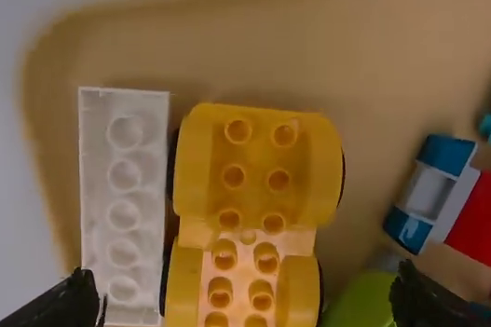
**Tell me the width of the long white block @ (125,201) in the real world. Tell me briefly.**
Around 33 mm, I'd say.

**distance the yellow wheeled block @ (259,159) and the long white block @ (125,201)
Tell me briefly.**
Close to 54 mm.

